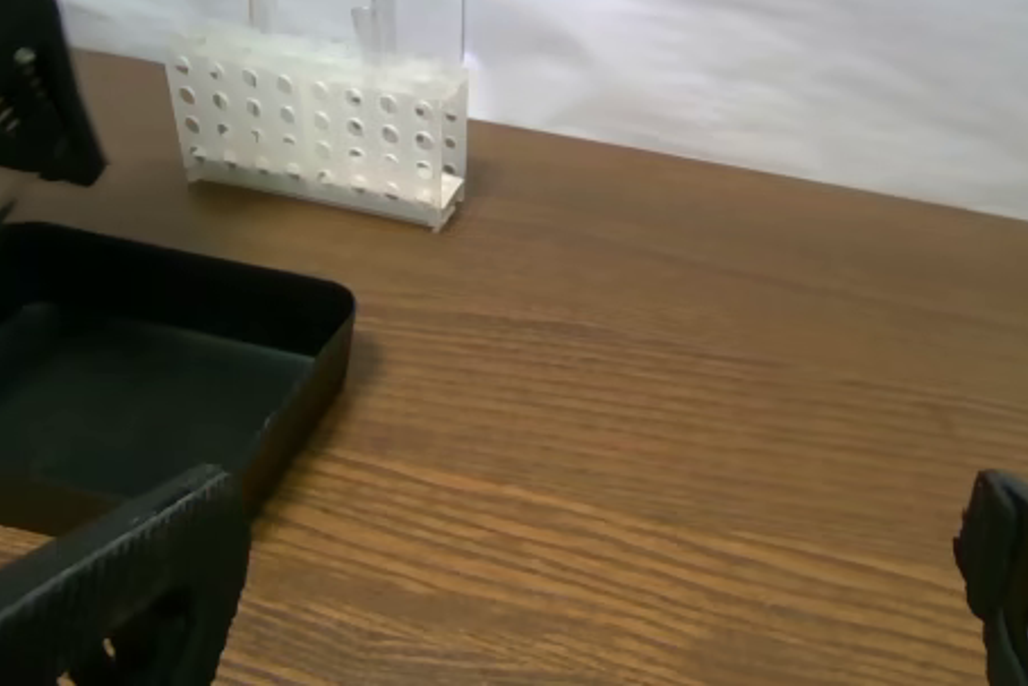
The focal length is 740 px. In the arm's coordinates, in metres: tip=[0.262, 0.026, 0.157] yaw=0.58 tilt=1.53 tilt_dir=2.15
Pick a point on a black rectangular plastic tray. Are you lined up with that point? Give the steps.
Black rectangular plastic tray: at (114, 361)
Going straight down, the gripper lands: below the picture
Offset right in the picture ≈ -0.215 m
Offset up in the picture ≈ 0.206 m
Picture right, in the arm's axes = (cos(yaw), sin(yaw)) = (cos(0.58), sin(0.58)) = (0.836, 0.548)
Picture up, in the arm's axes = (-sin(yaw), cos(yaw)) = (-0.548, 0.836)
Move = offset right * picture right + offset up * picture up = -0.215 * (0.836, 0.548) + 0.206 * (-0.548, 0.836) = (-0.293, 0.054) m
Goal = tip + move = (0.262, 0.026) + (-0.293, 0.054) = (-0.031, 0.080) m
Distance to move = sqrt((-0.293)^2 + 0.054^2) = 0.298 m
Lined up (within 0.02 m)? 0.298 >= 0.02, so no
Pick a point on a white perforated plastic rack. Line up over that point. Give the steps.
White perforated plastic rack: at (324, 121)
Going straight down, the gripper lands: below the picture
Offset right in the picture ≈ -0.170 m
Offset up in the picture ≈ 0.377 m
Picture right, in the arm's axes = (cos(yaw), sin(yaw)) = (cos(0.58), sin(0.58)) = (0.836, 0.548)
Picture up, in the arm's axes = (-sin(yaw), cos(yaw)) = (-0.548, 0.836)
Move = offset right * picture right + offset up * picture up = -0.170 * (0.836, 0.548) + 0.377 * (-0.548, 0.836) = (-0.349, 0.222) m
Goal = tip + move = (0.262, 0.026) + (-0.349, 0.222) = (-0.087, 0.248) m
Distance to move = sqrt((-0.349)^2 + 0.222^2) = 0.414 m
Lined up before the move (within 0.02 m)? 0.414 >= 0.02, so no
